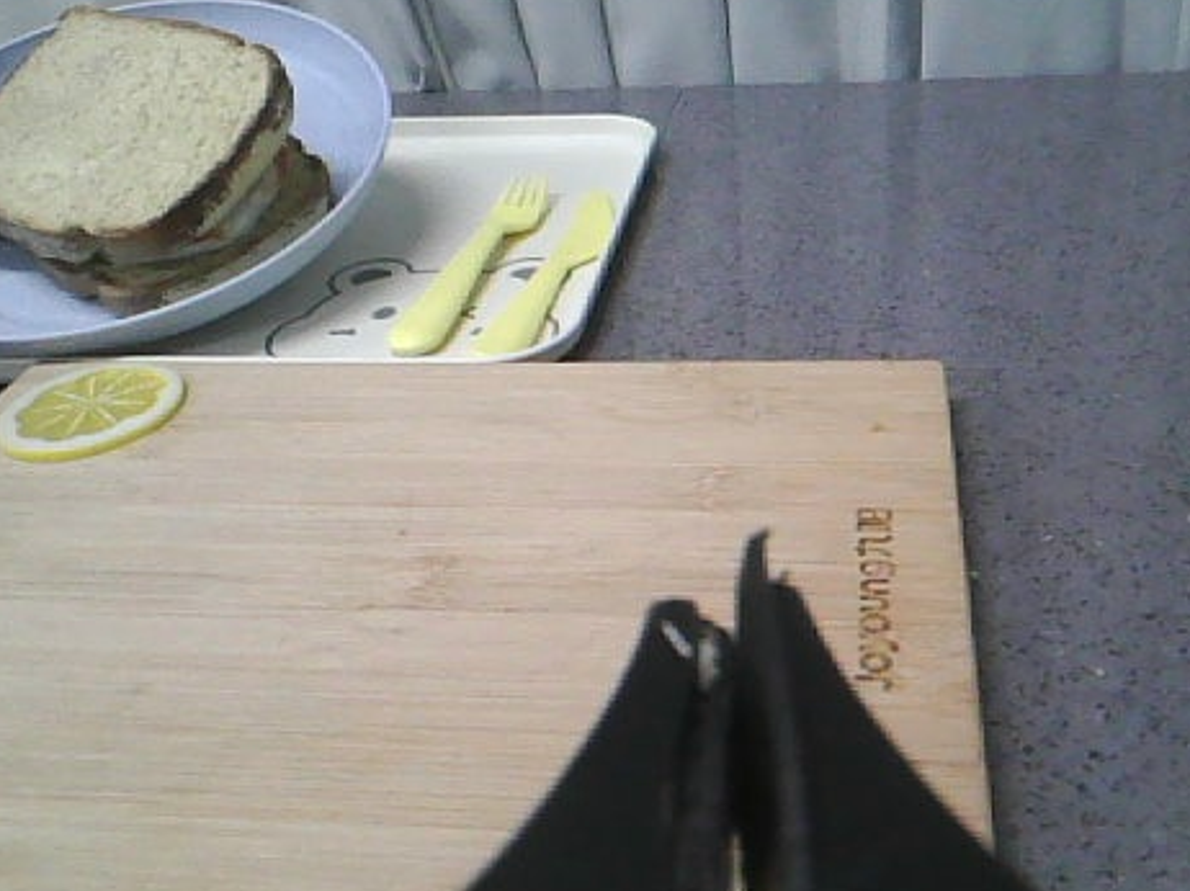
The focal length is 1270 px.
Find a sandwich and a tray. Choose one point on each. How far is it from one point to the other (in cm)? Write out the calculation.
Sandwich: pixel (132, 155), depth ≈ 50.5 cm
Tray: pixel (446, 168), depth ≈ 66.4 cm
Gap across the image ≈ 9.3 cm
Depth gap = 66.4 - 50.5 = 15.9 cm
Straight-line distance = sqrt(gap across the image^2 + depth gap^2) = sqrt(9.3^2 + 15.9^2) = 18.4 cm
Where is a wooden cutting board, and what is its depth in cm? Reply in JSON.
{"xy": [240, 675], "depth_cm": 31.8}
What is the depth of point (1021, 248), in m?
0.548
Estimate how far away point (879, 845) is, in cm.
7.4
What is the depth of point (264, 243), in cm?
50.5
